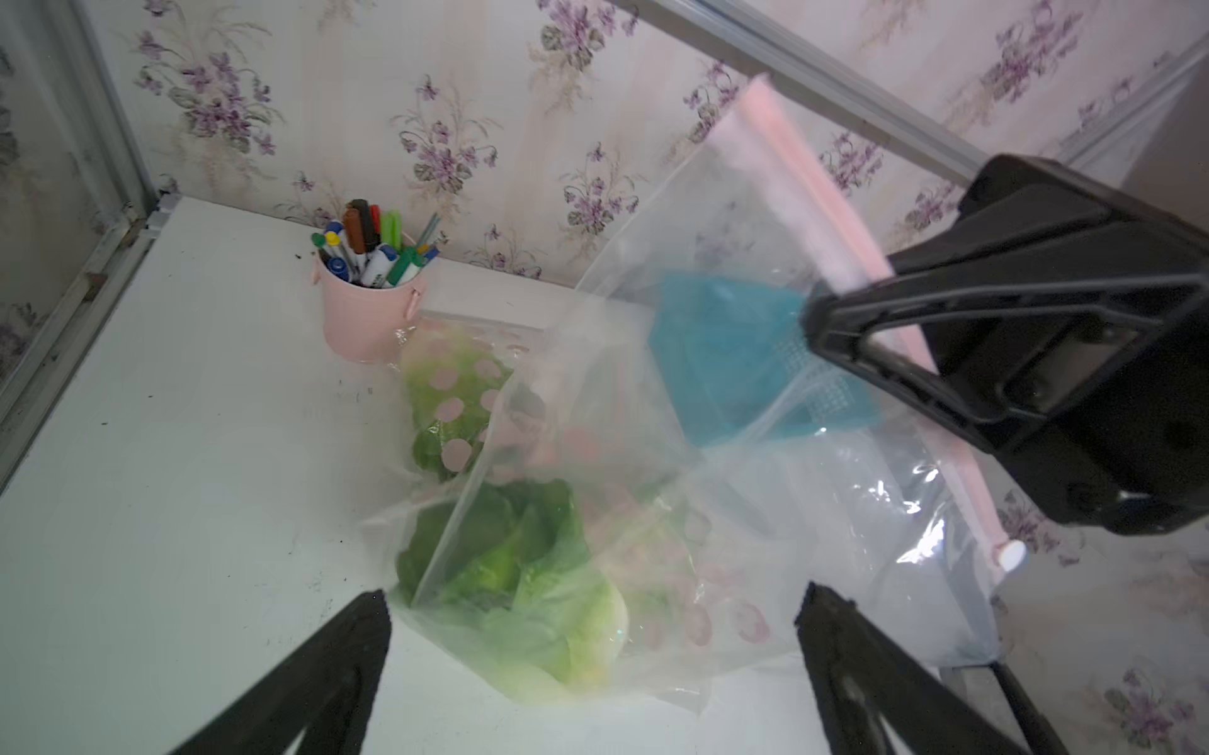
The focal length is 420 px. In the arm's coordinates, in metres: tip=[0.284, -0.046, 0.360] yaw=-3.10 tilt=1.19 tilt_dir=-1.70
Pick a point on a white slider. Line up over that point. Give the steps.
White slider: pixel (1011, 555)
Where the gripper would land: (426, 705)
Error right in the picture: about 0.172 m
Error up in the picture: about 0.031 m
Picture right, in the arm's axes = (cos(yaw), sin(yaw)) = (cos(-3.10), sin(-3.10)) = (-0.999, -0.042)
Picture up, in the arm's axes = (-sin(yaw), cos(yaw)) = (0.042, -0.999)
Move = error right * picture right + error up * picture up = 0.172 * (-0.999, -0.042) + 0.031 * (0.042, -0.999) = (-0.171, -0.038) m
Target = tip + move = (0.284, -0.046) + (-0.171, -0.038) = (0.113, -0.084) m
Distance to move = sqrt((-0.171)^2 + (-0.038)^2) = 0.175 m
Lined up already (within 0.02 m)? 0.175 >= 0.02, so no
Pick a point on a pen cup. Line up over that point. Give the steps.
Pen cup: pixel (373, 307)
Where the gripper would land: (426, 705)
Error right in the picture: about -0.127 m
Error up in the picture: about 0.275 m
Picture right, in the arm's axes = (cos(yaw), sin(yaw)) = (cos(-3.10), sin(-3.10)) = (-0.999, -0.042)
Picture up, in the arm's axes = (-sin(yaw), cos(yaw)) = (0.042, -0.999)
Move = error right * picture right + error up * picture up = -0.127 * (-0.999, -0.042) + 0.275 * (0.042, -0.999) = (0.138, -0.269) m
Target = tip + move = (0.284, -0.046) + (0.138, -0.269) = (0.422, -0.315) m
Distance to move = sqrt(0.138^2 + (-0.269)^2) = 0.302 m
Lined up already (within 0.02 m)? 0.302 >= 0.02, so no
